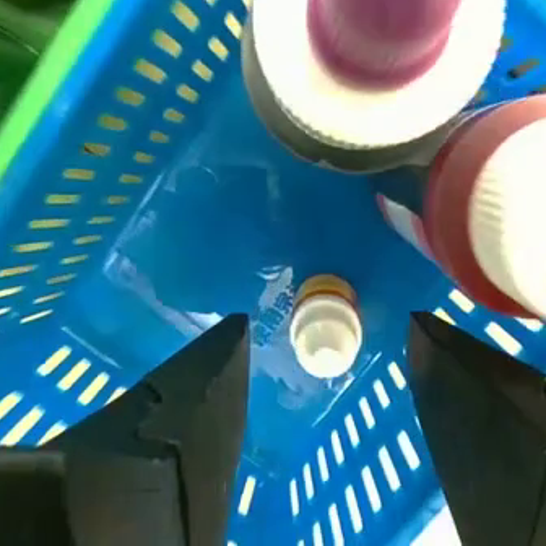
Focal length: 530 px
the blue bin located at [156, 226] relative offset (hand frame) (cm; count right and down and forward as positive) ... [-5.1, -0.6, 5.8]
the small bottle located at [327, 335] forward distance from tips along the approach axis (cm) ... 1.8
